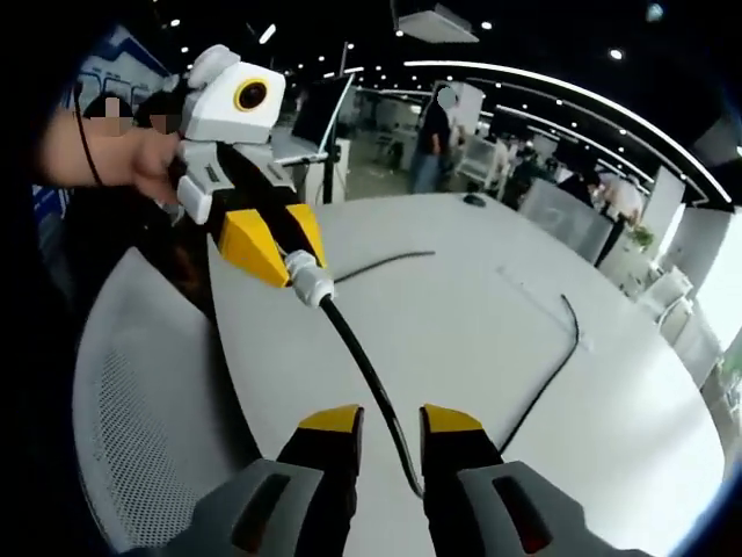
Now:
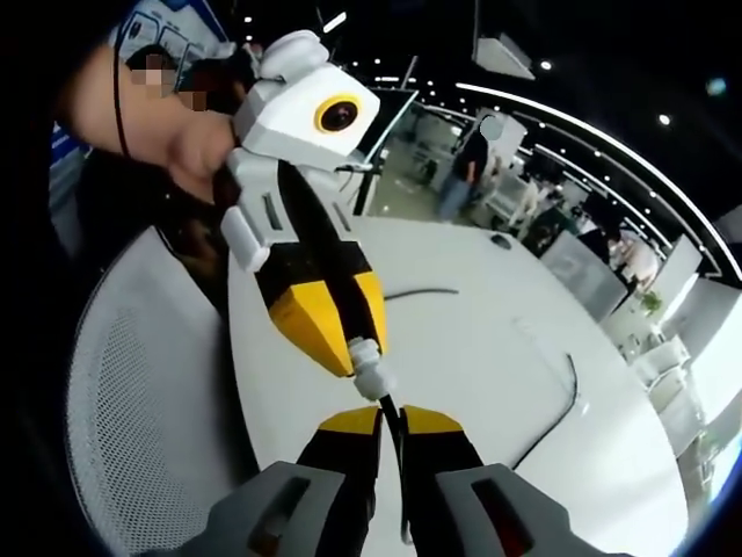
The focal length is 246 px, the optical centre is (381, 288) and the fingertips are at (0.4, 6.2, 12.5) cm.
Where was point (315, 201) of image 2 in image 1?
[250, 164]
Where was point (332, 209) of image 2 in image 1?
[266, 169]
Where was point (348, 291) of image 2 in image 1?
[281, 220]
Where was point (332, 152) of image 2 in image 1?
[256, 126]
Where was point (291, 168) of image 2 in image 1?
[228, 147]
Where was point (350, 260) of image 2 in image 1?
[282, 197]
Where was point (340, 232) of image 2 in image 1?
[273, 181]
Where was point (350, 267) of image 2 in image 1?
[282, 201]
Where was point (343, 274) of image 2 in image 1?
[277, 208]
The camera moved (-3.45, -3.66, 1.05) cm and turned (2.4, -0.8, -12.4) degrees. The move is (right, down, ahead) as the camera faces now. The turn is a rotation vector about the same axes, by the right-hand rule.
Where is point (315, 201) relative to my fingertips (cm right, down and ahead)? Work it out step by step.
In image 1: (250, 164)
Lens distortion: too large to triangulate
Depth by eye ~ 14.0 cm
Right of the camera ~ -4.0 cm
Down from the camera ~ -5.3 cm
Offset = (right, down, depth) - fingertips = (-4.0, -5.3, 14.0) - (0.4, 6.2, 12.5) = (-4.4, -11.5, 1.5) cm
If I closed now, would that point be between the fingertips? no
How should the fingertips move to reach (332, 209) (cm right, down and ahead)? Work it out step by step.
In image 1: (266, 169)
Lens distortion: too large to triangulate
Depth by eye ~ 14.8 cm
Right of the camera ~ -3.1 cm
Down from the camera ~ -5.0 cm
Offset = (right, down, depth) - fingertips = (-3.1, -5.0, 14.8) - (0.4, 6.2, 12.5) = (-3.5, -11.2, 2.3) cm
If I closed now, would that point be between the fingertips? no
